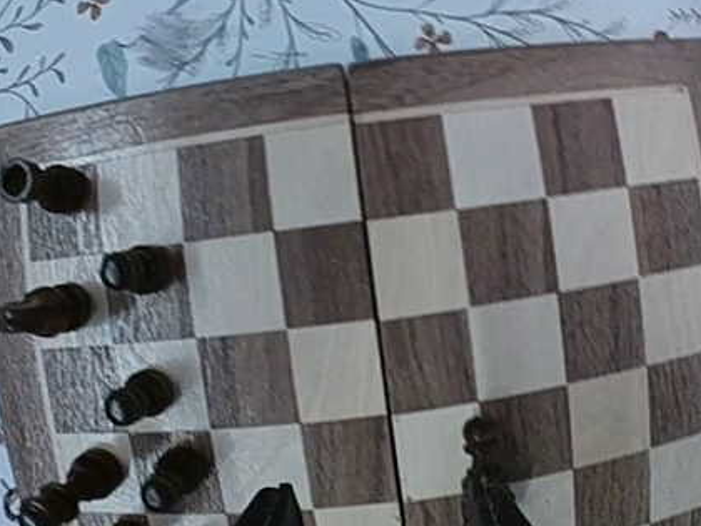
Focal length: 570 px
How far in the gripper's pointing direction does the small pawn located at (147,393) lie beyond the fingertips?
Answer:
About 6.0 cm.
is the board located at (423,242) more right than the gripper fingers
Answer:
Yep.
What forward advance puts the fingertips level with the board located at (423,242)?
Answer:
Estimated 9.2 cm.
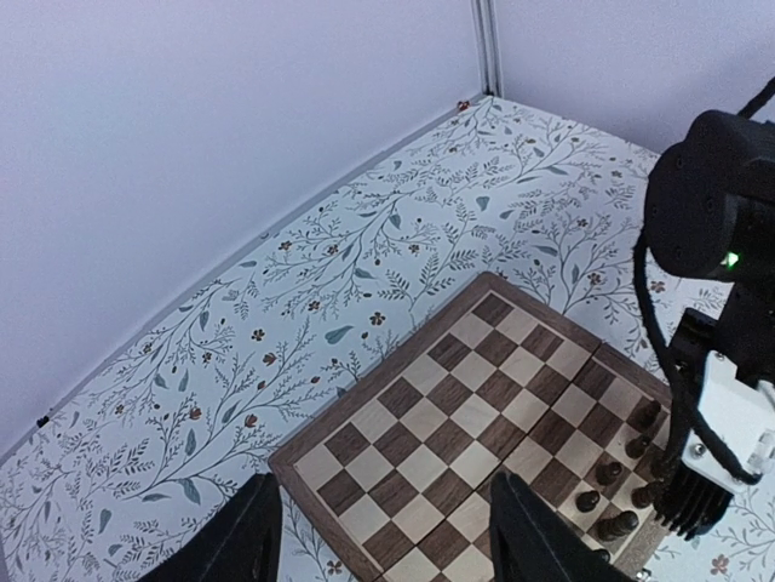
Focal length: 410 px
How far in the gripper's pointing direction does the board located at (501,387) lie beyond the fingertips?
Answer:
About 20.3 cm.
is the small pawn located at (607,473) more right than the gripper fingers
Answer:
Yep.
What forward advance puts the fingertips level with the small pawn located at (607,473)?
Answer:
Estimated 11.1 cm.
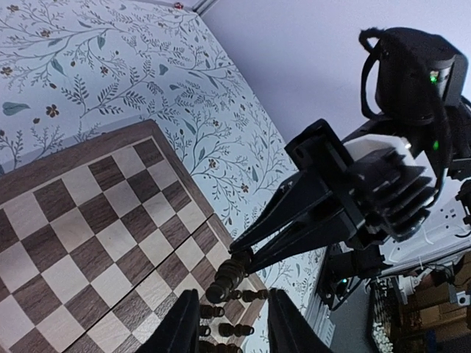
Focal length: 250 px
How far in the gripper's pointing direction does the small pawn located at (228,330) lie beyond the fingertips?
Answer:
About 7.6 cm.
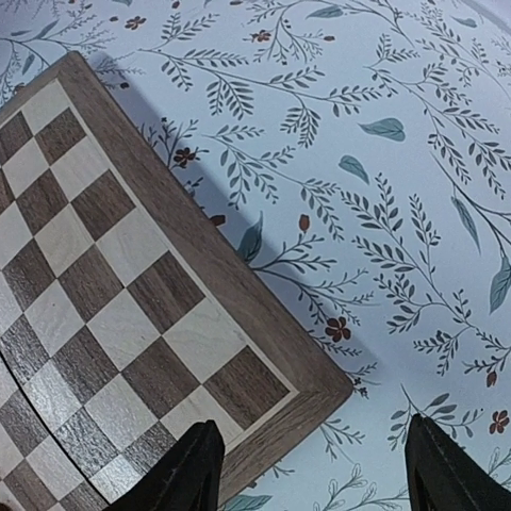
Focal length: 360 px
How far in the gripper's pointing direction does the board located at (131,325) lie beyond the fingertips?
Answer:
About 7.0 cm.
